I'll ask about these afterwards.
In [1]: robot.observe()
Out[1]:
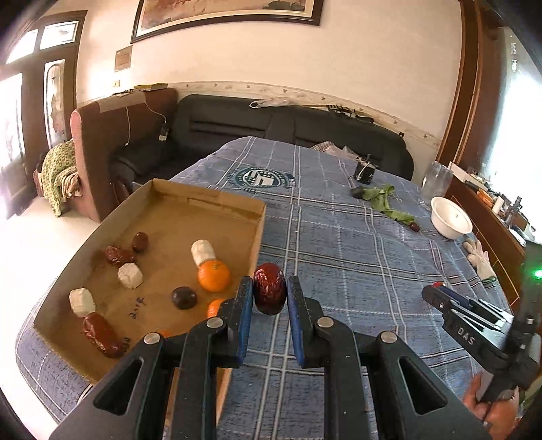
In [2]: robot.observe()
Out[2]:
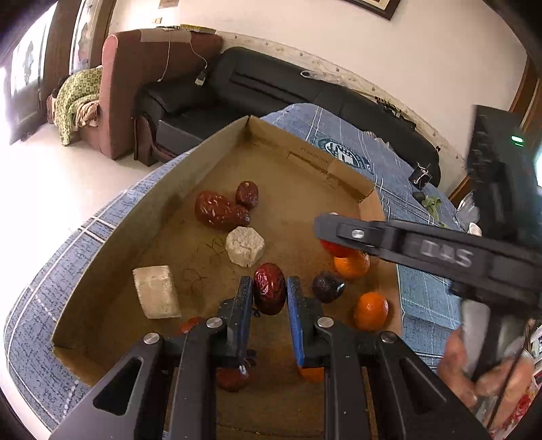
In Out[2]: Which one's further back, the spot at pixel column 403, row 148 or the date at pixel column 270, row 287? spot at pixel column 403, row 148
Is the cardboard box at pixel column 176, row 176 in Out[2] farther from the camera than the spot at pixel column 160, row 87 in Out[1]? no
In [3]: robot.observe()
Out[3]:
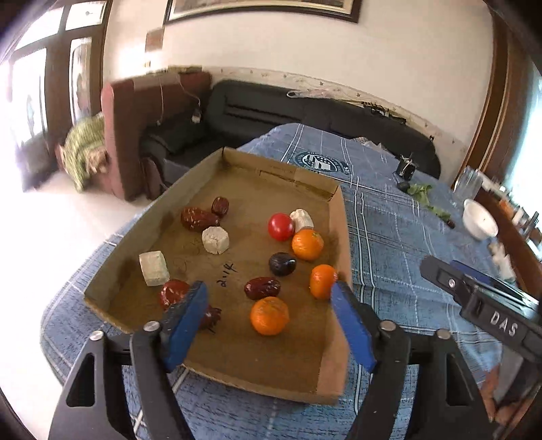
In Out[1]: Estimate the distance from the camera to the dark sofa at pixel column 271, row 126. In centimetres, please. 127.5
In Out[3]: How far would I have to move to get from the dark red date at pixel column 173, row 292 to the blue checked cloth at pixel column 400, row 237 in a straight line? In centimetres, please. 33.9
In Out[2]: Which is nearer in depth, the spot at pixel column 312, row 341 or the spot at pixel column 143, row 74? spot at pixel column 312, row 341
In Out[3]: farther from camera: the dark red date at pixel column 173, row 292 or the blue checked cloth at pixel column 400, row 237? blue checked cloth
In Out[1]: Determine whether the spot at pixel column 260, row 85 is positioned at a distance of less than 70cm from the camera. no
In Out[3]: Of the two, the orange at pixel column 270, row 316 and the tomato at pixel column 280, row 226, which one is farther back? tomato
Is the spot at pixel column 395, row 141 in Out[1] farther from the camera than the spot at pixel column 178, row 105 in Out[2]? yes
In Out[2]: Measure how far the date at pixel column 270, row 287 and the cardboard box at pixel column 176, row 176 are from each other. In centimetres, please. 10.7
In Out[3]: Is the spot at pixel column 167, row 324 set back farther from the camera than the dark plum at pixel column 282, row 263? no
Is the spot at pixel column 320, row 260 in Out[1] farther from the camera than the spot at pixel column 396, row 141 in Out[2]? no
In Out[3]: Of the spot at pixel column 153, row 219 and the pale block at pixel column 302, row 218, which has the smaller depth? spot at pixel column 153, row 219
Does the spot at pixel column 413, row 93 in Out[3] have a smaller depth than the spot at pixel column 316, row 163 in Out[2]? no
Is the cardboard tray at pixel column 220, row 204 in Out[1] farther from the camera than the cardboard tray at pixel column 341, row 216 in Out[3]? yes
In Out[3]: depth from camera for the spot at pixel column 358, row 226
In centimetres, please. 30.5
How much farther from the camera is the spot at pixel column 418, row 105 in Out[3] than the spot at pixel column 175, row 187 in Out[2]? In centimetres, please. 92.6
